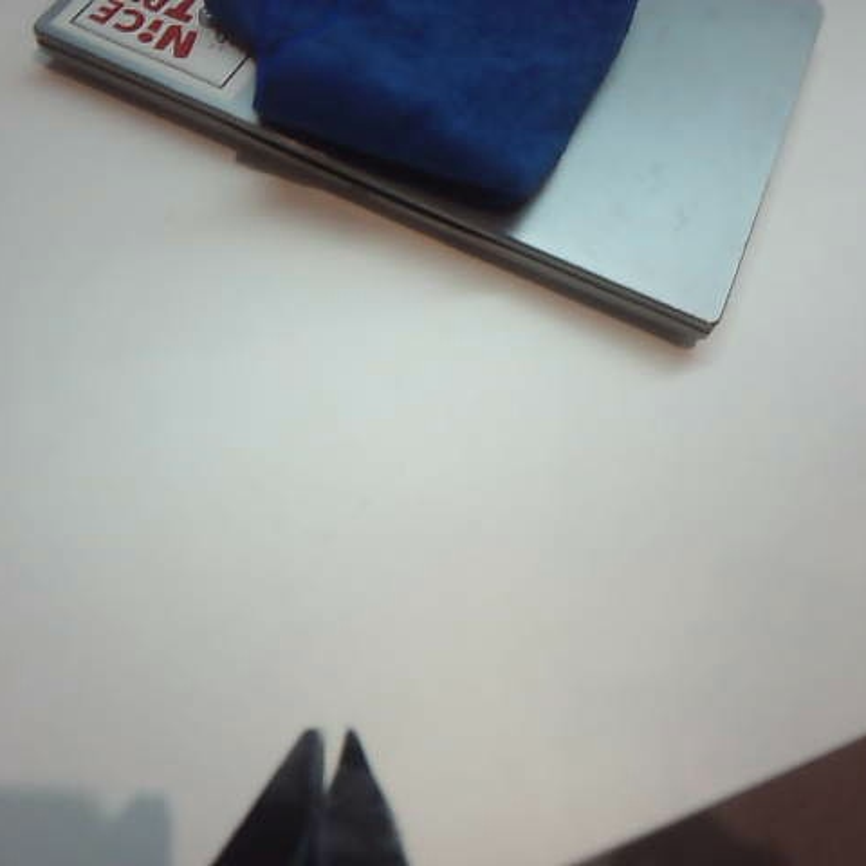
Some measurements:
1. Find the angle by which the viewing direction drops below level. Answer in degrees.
63
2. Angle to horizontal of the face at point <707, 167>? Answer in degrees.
0
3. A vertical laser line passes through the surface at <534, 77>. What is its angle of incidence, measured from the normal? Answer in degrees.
4
